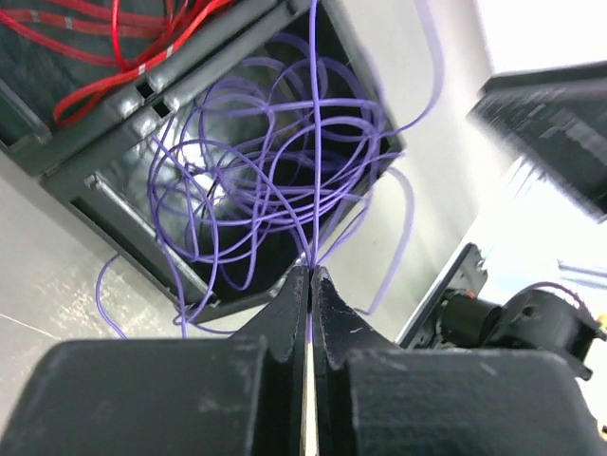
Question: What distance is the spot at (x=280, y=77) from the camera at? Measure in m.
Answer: Somewhere near 0.270 metres.

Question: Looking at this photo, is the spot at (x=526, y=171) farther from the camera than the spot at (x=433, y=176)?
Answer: yes

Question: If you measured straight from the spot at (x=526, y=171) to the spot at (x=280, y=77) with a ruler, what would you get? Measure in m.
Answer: About 0.465 metres apart.

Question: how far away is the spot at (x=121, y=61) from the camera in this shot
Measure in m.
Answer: 0.198 metres.

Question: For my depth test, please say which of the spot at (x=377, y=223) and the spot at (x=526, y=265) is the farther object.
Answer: The spot at (x=526, y=265) is further away.

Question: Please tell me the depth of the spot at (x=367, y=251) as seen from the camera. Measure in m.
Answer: That's 0.370 metres.

